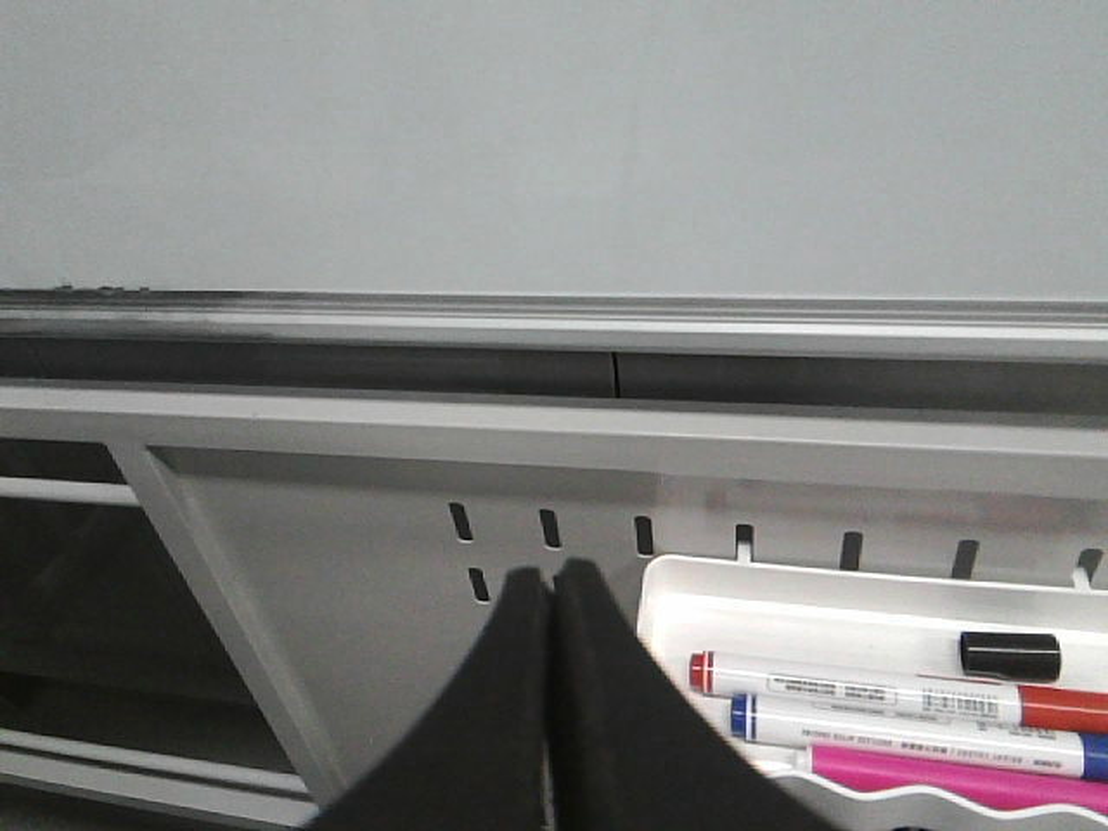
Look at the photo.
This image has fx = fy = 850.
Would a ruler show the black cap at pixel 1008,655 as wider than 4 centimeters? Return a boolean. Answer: false
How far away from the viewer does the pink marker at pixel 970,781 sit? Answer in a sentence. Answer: In this image, the depth of the pink marker at pixel 970,781 is roughly 28 centimeters.
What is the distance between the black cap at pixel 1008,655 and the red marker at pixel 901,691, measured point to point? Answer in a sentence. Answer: From the black cap at pixel 1008,655 to the red marker at pixel 901,691 it is 4 centimeters.
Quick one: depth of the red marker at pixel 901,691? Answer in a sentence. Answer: Relative to the camera, the red marker at pixel 901,691 sits at a depth of 30 centimeters.
